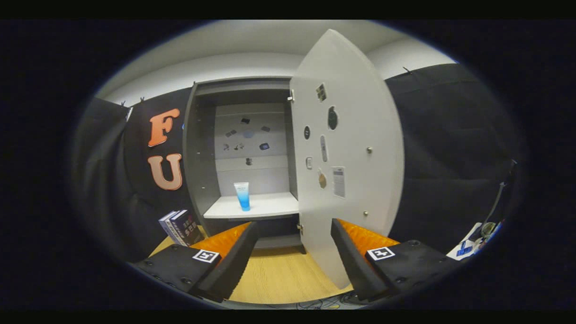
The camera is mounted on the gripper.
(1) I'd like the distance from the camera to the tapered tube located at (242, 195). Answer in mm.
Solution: I'd say 519 millimeters.
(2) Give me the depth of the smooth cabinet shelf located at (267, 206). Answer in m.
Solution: I'd estimate 0.582 meters.
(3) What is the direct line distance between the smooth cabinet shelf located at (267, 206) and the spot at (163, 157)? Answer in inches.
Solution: The distance is about 34.5 inches.
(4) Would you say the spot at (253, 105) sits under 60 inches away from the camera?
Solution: yes
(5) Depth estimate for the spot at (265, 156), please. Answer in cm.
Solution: It's roughly 75.3 centimeters from the lens.
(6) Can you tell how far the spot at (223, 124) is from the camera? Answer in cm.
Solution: The camera is 71.2 centimeters from the spot at (223, 124).
